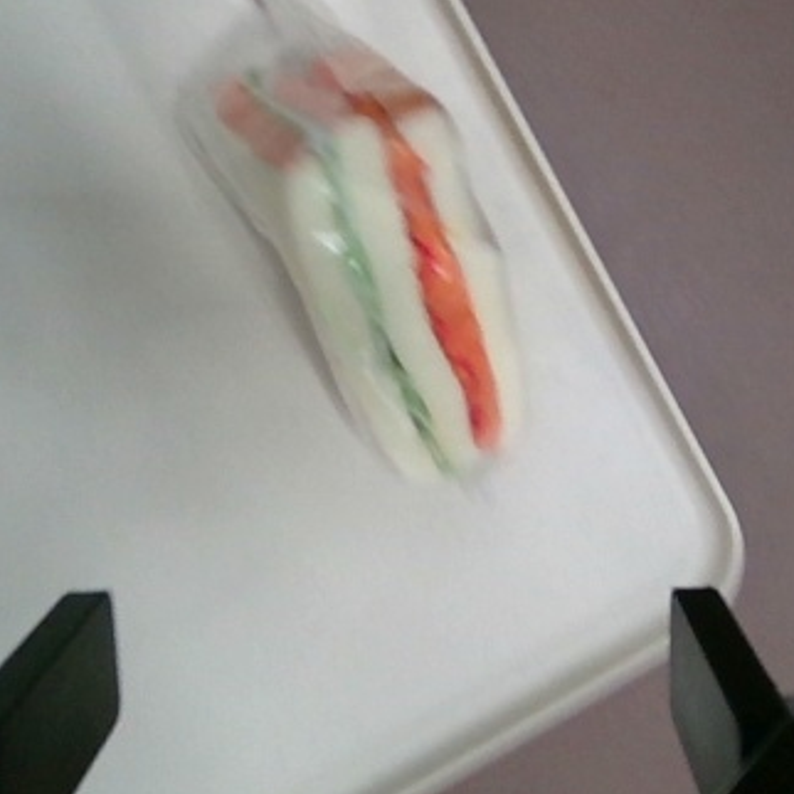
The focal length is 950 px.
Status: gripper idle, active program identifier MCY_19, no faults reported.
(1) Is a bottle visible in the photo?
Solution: No, there is no bottle visible in the photo.
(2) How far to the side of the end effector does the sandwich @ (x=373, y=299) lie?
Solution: Left 0.015m
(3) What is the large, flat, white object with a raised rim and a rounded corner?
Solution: Tray
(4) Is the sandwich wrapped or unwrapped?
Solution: Wrapped
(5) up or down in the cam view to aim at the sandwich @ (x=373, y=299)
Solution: Up
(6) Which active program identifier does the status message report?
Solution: The active program identifier is MCY_19.
